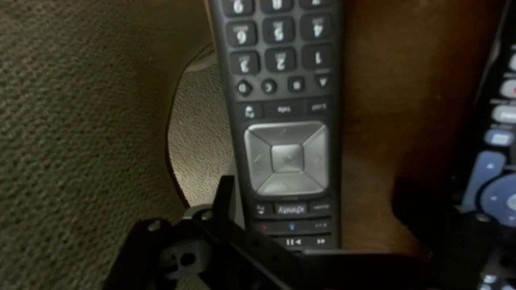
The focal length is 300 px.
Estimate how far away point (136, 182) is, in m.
0.149
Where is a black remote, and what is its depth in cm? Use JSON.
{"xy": [278, 35], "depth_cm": 10.8}
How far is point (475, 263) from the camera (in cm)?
8.6
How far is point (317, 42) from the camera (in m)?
0.109
